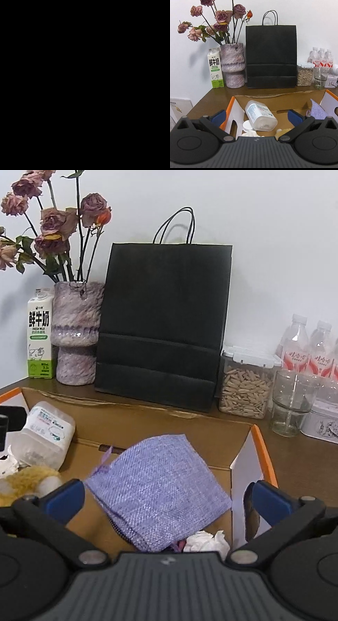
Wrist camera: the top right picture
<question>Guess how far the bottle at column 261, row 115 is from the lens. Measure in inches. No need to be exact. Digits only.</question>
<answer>9</answer>
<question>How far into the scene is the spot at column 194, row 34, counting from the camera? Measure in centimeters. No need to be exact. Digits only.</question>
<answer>33</answer>
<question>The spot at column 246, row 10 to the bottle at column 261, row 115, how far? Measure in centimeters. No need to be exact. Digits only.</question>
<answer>60</answer>
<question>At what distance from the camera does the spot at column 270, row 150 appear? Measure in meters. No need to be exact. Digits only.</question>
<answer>0.05</answer>
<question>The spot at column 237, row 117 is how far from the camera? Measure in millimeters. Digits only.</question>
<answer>256</answer>
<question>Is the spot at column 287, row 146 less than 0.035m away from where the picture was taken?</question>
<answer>no</answer>
